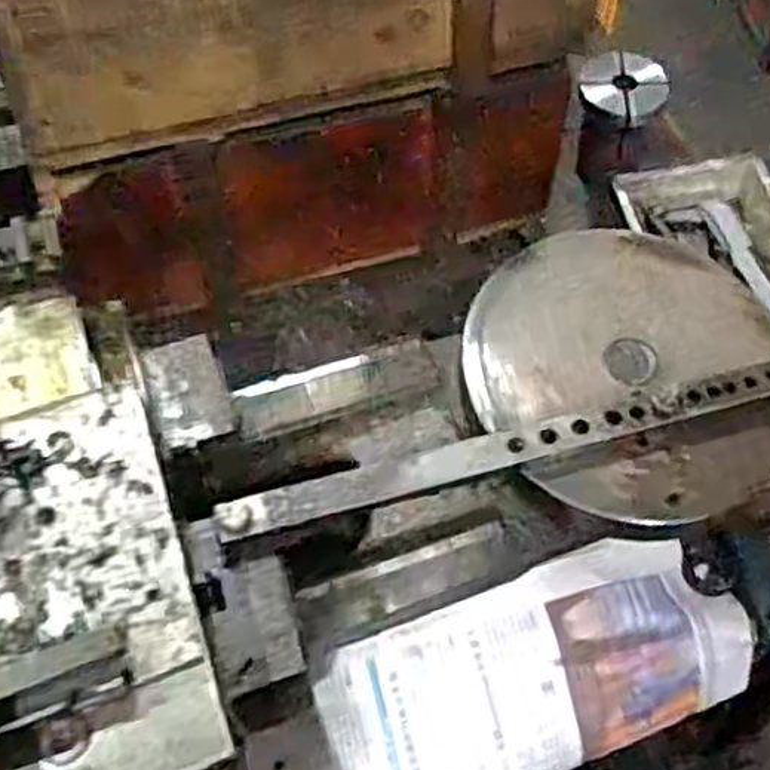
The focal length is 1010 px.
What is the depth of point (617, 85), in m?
0.783
